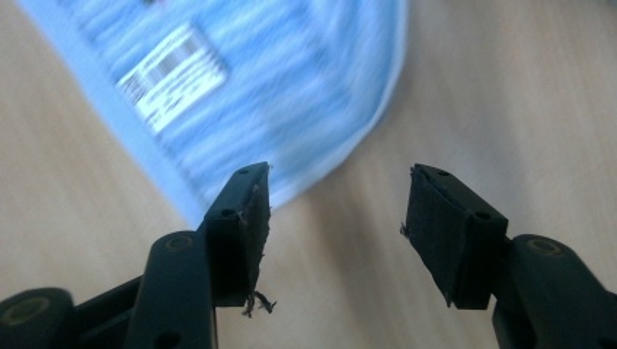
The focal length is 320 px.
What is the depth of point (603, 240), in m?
0.152
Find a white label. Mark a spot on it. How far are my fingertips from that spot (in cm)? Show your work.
Where the fingertips would meet: at (333, 192), depth ≈ 11.2 cm
White label: at (181, 71), depth ≈ 13.6 cm
Forward = object depth - fingertip depth = 13.6 - 11.2 = 2.4 cm
Right of the fingertips ≈ -6.3 cm
Down from the fingertips ≈ -5.1 cm
Straight-line distance = √(forward² + right² + down²) = √(2.4² + (-6.3)² + (-5.1)²) = 8.5 cm
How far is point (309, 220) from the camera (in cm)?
14.8
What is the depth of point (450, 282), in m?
0.076
